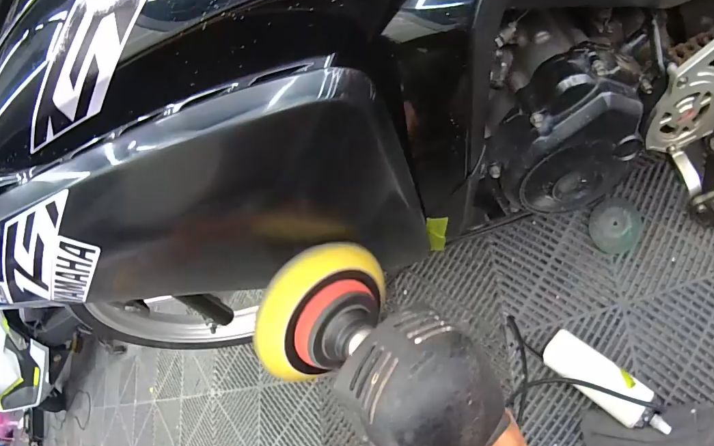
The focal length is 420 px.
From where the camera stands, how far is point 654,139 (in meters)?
0.291

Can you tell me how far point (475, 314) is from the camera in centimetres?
68.2

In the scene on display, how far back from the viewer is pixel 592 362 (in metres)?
0.484

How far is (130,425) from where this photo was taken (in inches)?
52.09

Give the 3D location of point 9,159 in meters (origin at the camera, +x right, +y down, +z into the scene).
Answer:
(-0.202, -0.047, 0.185)

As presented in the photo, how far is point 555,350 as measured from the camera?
0.530 metres

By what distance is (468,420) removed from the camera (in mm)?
178

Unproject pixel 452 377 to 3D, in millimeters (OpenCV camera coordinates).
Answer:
(44, 68, 176)

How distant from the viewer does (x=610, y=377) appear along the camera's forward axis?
452 millimetres

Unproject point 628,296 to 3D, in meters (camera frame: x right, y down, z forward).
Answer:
(0.410, 0.092, 0.530)

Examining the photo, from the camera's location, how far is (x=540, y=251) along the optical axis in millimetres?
652

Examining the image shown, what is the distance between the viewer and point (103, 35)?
152 mm
